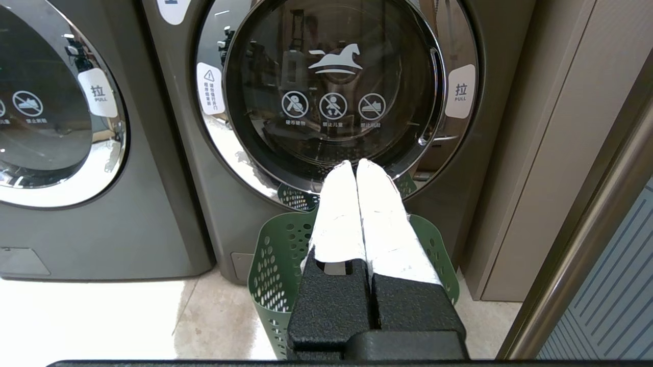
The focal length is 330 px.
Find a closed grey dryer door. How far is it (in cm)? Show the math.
Location: (331, 97)
Edges: (197, 104), (473, 104)
Apparent size = 473 - 197 = 276 px
Real size ≈ 52.2 cm
Distance = focal length * real size / apparent size = 330 * 52.2 / 276 = 62.4 cm
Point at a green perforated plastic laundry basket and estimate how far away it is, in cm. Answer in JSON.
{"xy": [270, 264], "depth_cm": 73.9}
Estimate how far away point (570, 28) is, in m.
0.524
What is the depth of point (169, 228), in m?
0.852
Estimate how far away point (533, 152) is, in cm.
64.5
